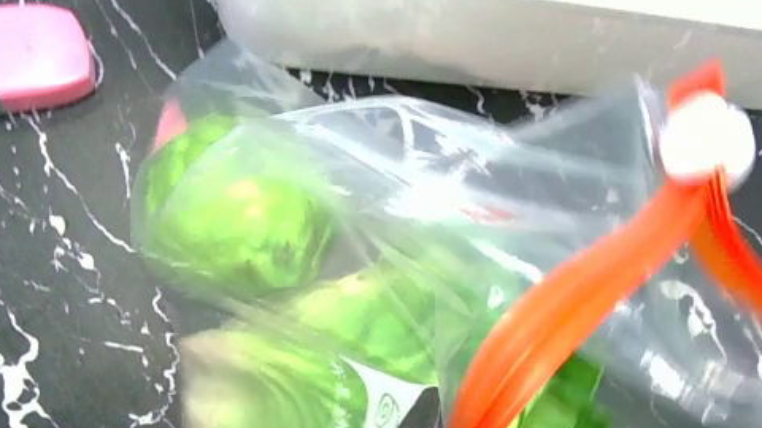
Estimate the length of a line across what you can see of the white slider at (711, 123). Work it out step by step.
True size ≈ 1.6 cm
Edge pixels: (700, 175), (718, 95)
Size in the image = √((718 − 700)² + (175 − 95)²) = 82 px
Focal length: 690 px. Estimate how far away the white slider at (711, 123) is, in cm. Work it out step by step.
Distance from the camera = focal length × true size ÷ size in the image = 690 × 1.6 ÷ 82 = 13.5 cm
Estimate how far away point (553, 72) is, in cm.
37.2
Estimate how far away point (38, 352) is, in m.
0.316
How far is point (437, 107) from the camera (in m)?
0.388
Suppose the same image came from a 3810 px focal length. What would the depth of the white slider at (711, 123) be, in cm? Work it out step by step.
Distance from the camera = focal length × true size ÷ size in the image = 3810 × 1.6 ÷ 82 = 74.3 cm
